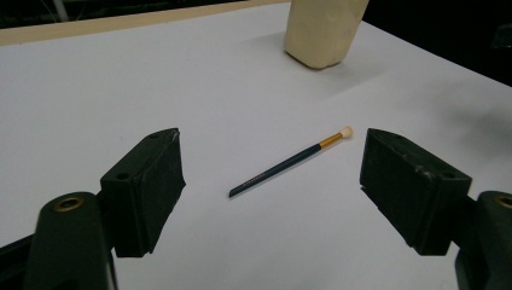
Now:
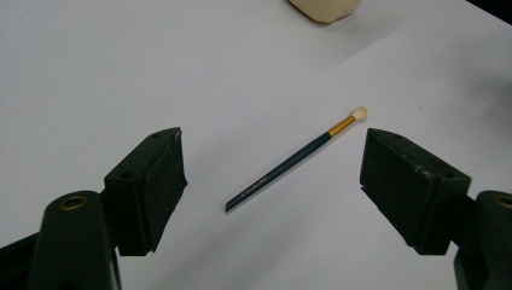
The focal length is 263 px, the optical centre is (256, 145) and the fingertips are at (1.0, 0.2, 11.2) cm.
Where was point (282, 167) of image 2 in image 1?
[279, 166]
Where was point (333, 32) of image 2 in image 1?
[325, 75]
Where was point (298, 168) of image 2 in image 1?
[293, 170]
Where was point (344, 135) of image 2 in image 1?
[332, 149]
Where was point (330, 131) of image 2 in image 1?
[320, 143]
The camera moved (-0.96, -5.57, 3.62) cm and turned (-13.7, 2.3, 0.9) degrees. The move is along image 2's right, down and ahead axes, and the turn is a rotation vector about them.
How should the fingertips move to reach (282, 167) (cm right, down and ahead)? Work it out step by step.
In image 1: (279, 166)
Lens distortion: small
Without the rotation = (279, 166) rotated by (13.7, -2.3, -0.9) degrees = (268, 102)
Shift in y = 102 - 167 = -65 px
Pixels from centre = 102 - 145 = -43 px
Depth = (focal length * move down - pixels from centre * move ahead) / shift = (263 * (-5.57) - (-43) * 3.62) / (-65) = (-1464.91 - (-155.66)) / (-65) = -1309.25 / (-65) = 20.1 cm
Right of the camera = (x - centre x) * depth / focal length = (282 - 256) * 20.1 / 263 = 2.0 cm
Down from the camera = (y - centre y) * depth / focal length = (167 - 145) * 20.1 / 263 = 1.7 cm
From the fingertips = (right, down, depth) - fingertips = (2.0, 1.7, 20.1) - (1.0, 0.2, 11.2) = (1.0, 1.5, 8.9) cm
Between the fingers? no
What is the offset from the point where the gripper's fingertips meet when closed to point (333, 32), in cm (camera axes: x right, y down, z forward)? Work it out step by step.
In image 1: (325, 75)
Lens distortion: small
Without the rotation = (325, 75) rotated by (13.7, -2.3, -0.9) degrees = (318, 2)
Shift in y = 2 - 32 = -30 px
Pixels from centre = 2 - 145 = -143 px
Depth = (focal length * move down - pixels from centre * move ahead) / shift = (263 * (-5.57) - (-143) * 3.62) / (-30) = (-1464.91 - (-517.66)) / (-30) = -947.25 / (-30) = 31.6 cm
Right of the camera ~ 9.4 cm
Down from the camera ~ -13.7 cm
From the fingertips = (right, down, depth) - fingertips = (9.4, -13.7, 31.6) - (1.0, 0.2, 11.2) = (8.4, -13.9, 20.4) cm
Between the fingers? no
